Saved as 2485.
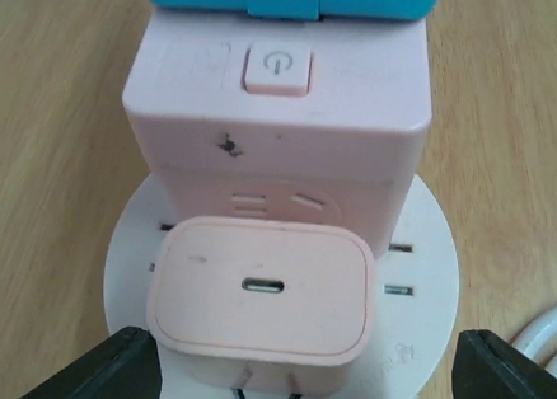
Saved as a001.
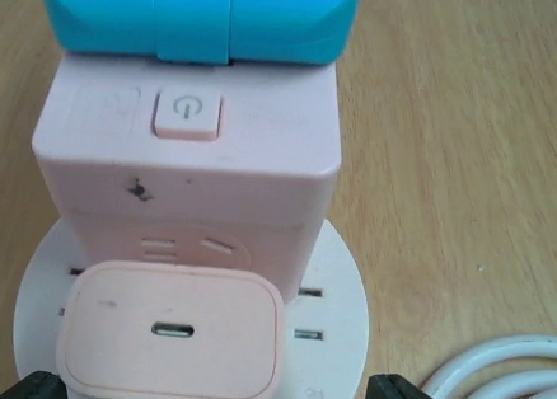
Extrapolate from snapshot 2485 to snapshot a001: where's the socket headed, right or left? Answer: left
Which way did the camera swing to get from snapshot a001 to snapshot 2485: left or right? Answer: left
